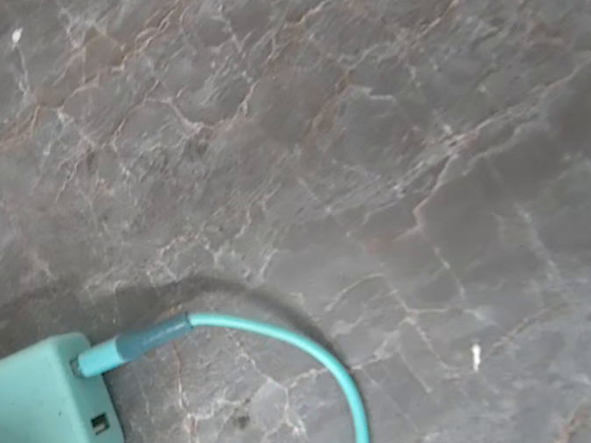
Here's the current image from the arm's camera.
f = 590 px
Looking at this photo, would you say the plug seen at (38, 430) is nearer to the camera than pixel (149, 0)? -> yes
What distance is pixel (33, 426) from the camera at? [centimetres] -> 16.1 cm
Range to pixel (262, 99)? [centimetres] -> 18.3 cm
From the camera's point of view, is pixel (274, 217) more than 40 cm away? -> no
distance from pixel (561, 358) to the plug seen at (38, 430)? [centimetres] -> 14.5 cm
Does pixel (305, 268) lie beyond 43 cm of the camera? -> no
What's the length of the vector from pixel (175, 353) to pixel (33, 426)? [centimetres] -> 4.9 cm
Give the depth of pixel (561, 358) relative to the camera. [centimetres] -> 16.7 cm
